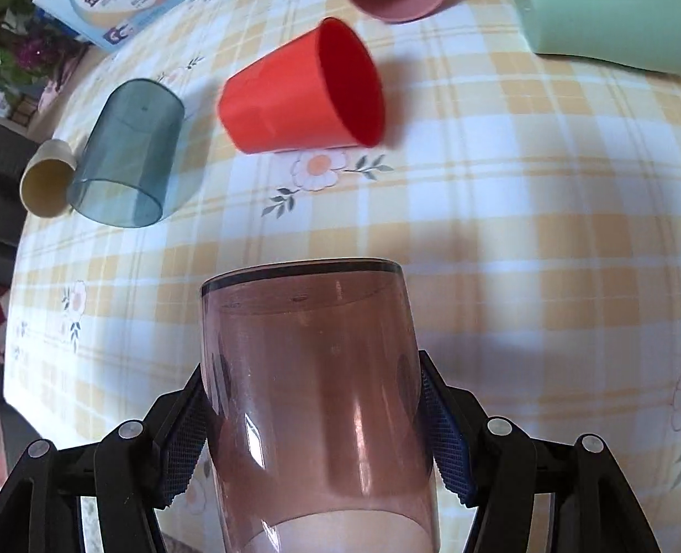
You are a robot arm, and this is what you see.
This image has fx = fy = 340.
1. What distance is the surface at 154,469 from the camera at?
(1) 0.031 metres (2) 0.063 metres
(2)
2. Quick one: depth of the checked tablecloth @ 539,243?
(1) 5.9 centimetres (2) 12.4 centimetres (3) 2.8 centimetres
(2)
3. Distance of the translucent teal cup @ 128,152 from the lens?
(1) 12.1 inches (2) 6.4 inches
(2)
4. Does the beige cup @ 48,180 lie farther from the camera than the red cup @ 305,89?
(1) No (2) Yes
(2)
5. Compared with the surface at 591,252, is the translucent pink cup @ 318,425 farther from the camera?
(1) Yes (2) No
(2)
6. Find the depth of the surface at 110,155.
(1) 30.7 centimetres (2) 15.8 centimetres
(2)
